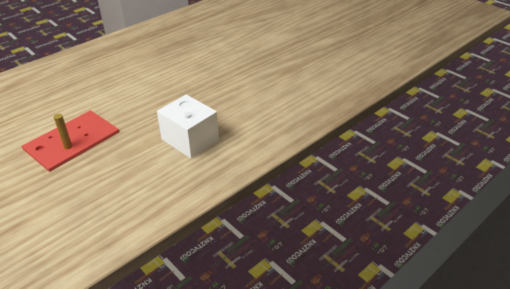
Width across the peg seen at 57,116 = 1.5 centimetres
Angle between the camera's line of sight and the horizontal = 40 deg
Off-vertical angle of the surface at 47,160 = 90 deg
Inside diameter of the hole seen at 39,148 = 1.5 centimetres
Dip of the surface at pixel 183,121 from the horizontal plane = 1 deg
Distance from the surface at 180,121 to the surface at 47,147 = 25.6 centimetres
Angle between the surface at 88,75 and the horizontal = 0 deg
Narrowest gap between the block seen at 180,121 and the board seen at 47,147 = 8.6 centimetres
